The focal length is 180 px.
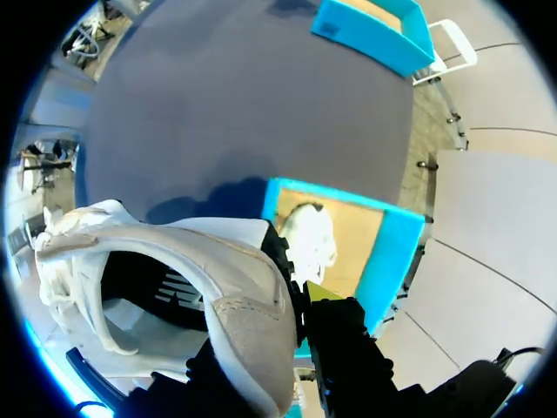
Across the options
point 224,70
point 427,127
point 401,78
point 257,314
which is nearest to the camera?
point 257,314

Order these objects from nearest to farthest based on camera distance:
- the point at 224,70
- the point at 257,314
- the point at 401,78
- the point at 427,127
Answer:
1. the point at 257,314
2. the point at 224,70
3. the point at 401,78
4. the point at 427,127

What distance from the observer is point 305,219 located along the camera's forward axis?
0.33 meters

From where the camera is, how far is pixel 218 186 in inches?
13.87

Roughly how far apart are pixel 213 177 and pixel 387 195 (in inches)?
16.35

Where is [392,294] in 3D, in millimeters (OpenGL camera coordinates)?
(224, -179, -334)

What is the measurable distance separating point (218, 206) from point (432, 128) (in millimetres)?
1948

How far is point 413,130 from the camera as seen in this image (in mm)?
1217

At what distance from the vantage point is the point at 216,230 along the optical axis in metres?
0.11

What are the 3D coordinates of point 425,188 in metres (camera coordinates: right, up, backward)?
(1.257, 0.241, -1.373)

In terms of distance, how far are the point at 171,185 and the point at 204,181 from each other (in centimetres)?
7.9

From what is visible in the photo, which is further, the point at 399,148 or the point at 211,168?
the point at 399,148

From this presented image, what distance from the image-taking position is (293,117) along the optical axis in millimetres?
344

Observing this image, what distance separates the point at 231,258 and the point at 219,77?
40.2cm

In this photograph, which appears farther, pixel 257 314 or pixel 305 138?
pixel 305 138

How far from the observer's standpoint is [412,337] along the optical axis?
4.049ft

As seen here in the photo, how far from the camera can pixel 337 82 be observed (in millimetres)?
337

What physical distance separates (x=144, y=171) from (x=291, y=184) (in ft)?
1.13

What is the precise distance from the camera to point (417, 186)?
135.0cm

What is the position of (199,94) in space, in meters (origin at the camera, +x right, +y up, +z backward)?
(-0.195, 0.256, -0.295)

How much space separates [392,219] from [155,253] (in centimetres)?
44.8

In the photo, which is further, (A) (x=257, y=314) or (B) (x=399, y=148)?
(B) (x=399, y=148)

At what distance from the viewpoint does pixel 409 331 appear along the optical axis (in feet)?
4.27
